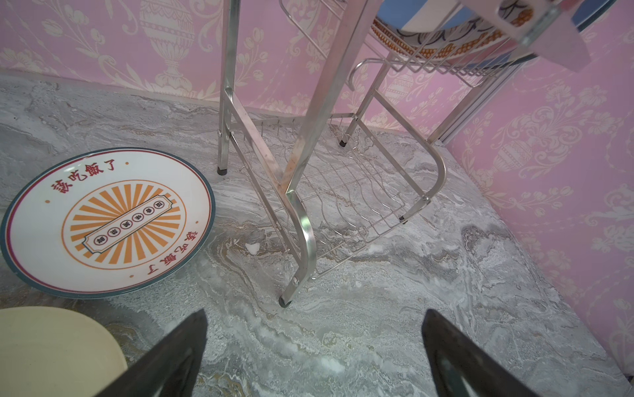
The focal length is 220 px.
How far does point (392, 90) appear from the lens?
0.640 meters

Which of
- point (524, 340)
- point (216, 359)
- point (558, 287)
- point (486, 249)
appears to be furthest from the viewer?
point (558, 287)

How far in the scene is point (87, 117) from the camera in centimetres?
35.4

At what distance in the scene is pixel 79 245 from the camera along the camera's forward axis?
253mm

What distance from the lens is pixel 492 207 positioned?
2.237 ft

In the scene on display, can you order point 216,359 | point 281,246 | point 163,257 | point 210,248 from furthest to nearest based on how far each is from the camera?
point 281,246
point 210,248
point 163,257
point 216,359

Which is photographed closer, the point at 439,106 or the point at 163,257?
the point at 163,257

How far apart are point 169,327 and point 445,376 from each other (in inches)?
10.85

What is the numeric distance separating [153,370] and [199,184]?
0.309m

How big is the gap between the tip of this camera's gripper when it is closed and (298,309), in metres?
0.234

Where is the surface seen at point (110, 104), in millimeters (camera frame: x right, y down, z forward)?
(-354, -147, 384)

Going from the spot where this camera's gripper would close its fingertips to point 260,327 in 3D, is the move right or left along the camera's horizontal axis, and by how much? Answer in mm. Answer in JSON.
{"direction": "left", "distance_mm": 68}

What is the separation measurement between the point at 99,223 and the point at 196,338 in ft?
0.946

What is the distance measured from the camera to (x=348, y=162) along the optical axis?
0.545 meters

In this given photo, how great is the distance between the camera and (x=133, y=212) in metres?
0.293

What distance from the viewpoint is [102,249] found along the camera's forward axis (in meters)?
0.259

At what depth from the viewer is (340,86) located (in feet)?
0.474

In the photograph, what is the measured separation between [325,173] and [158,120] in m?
0.330

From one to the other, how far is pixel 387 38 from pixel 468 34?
0.065 meters

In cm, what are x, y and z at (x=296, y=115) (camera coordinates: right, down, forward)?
(-4.9, -20.1, 59.9)

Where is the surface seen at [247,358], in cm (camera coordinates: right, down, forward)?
(-7.7, 17.5, 25.6)

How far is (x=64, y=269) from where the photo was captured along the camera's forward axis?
0.766 feet

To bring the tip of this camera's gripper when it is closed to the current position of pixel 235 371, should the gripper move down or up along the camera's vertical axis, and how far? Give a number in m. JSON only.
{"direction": "down", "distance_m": 0.132}

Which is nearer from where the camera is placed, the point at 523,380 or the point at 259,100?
the point at 523,380

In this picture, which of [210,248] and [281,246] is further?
[281,246]

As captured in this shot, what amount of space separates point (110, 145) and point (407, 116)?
0.766 metres

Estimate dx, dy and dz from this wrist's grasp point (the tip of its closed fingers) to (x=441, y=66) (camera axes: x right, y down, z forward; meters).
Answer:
(0.107, -0.152, 0.092)
